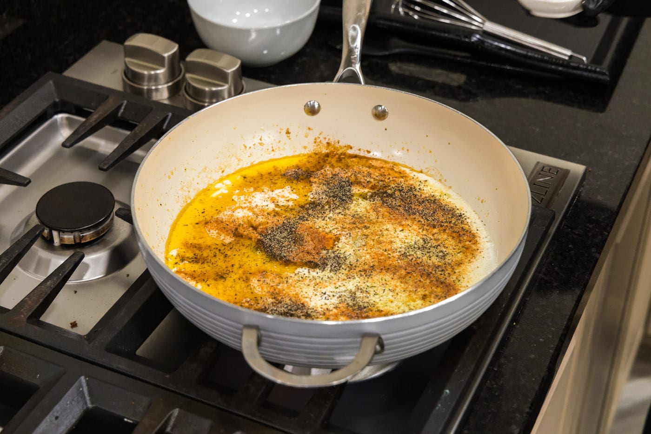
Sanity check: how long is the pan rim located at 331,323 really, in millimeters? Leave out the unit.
262

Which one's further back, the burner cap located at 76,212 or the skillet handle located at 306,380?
burner cap

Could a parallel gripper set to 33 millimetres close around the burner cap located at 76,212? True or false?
false

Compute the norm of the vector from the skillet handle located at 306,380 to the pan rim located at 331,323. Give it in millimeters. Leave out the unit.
40

